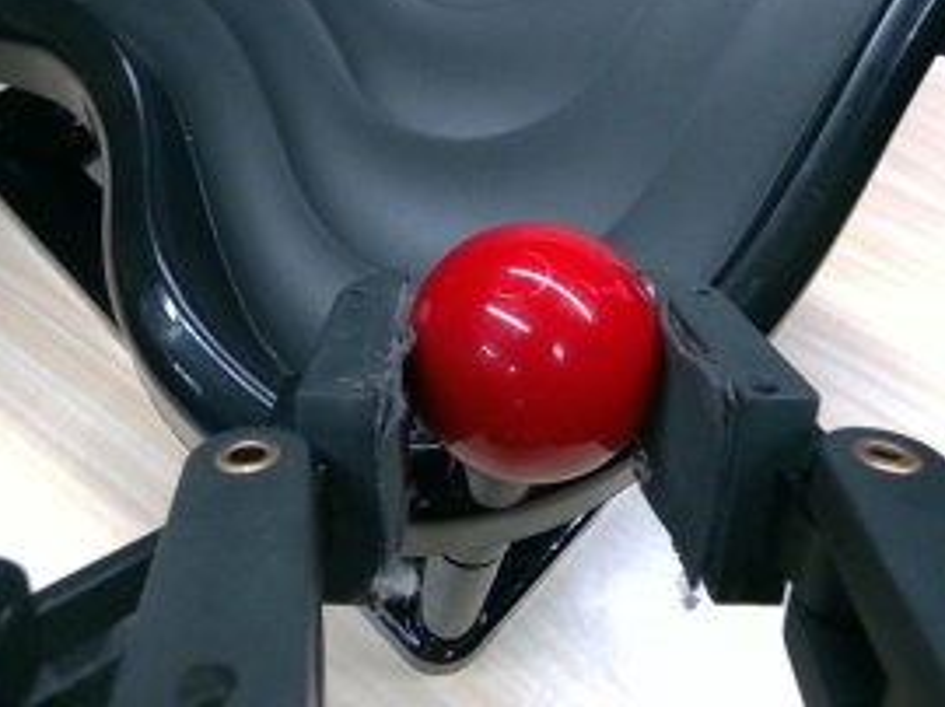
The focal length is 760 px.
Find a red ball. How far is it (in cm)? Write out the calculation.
Position in the image: (533, 365)
Edge pixels: (533, 225), (533, 481)
Span in the image = 481 − 225 = 256 px
Real span ≈ 3.2 cm
Distance = focal length × real span ÷ span in the image = 760 × 3.2 ÷ 256 = 9.5 cm
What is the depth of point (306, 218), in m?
0.18
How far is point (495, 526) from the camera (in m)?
0.13
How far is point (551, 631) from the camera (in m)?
0.21
